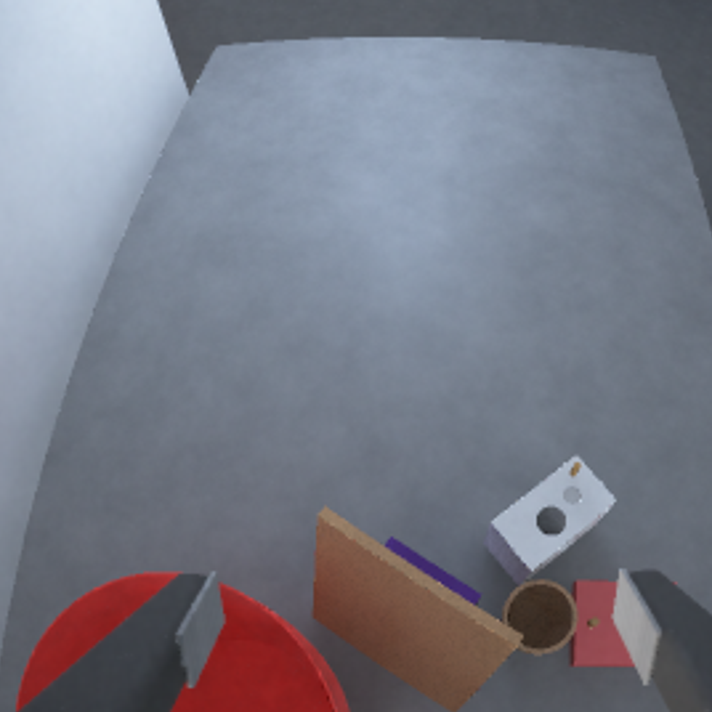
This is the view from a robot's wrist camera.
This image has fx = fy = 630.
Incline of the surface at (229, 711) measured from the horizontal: 0 deg
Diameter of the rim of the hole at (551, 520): 25 millimeters
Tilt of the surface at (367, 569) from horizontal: 71 deg
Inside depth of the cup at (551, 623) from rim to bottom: 64 millimeters
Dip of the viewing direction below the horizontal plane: 59 deg
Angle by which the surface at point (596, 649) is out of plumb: 90 deg
